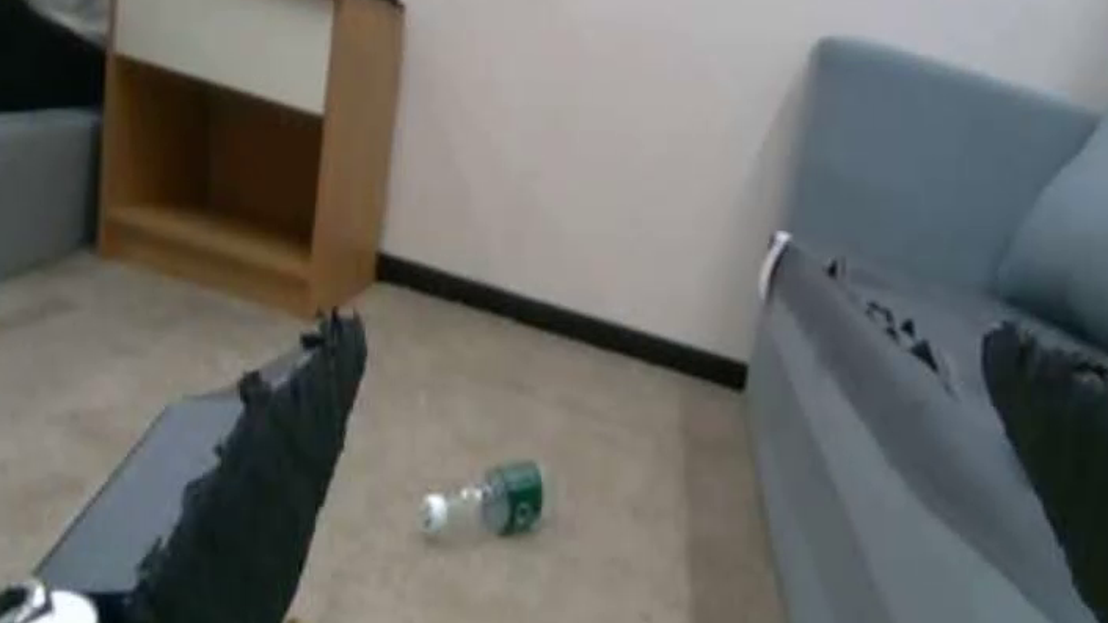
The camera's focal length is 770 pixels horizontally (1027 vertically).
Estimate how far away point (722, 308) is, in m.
1.63
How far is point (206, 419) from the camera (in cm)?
8.1
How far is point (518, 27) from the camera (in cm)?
157.7
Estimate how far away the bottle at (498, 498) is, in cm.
96.1
